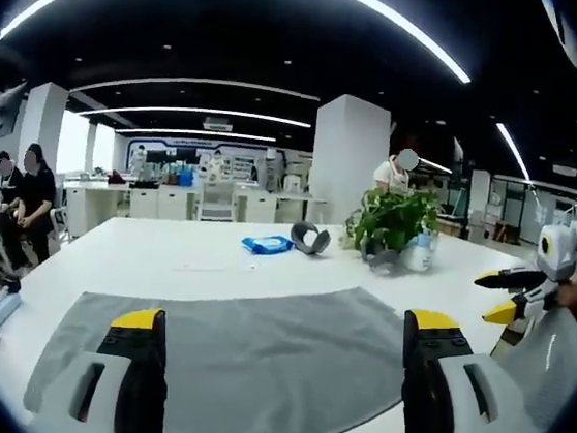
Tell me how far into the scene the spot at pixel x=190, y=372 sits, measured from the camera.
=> roughly 23 cm
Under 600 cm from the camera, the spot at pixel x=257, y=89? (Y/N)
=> Y
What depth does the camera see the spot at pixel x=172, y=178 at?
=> roughly 330 cm
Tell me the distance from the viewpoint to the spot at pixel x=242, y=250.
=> roughly 77 cm
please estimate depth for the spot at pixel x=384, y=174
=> roughly 161 cm
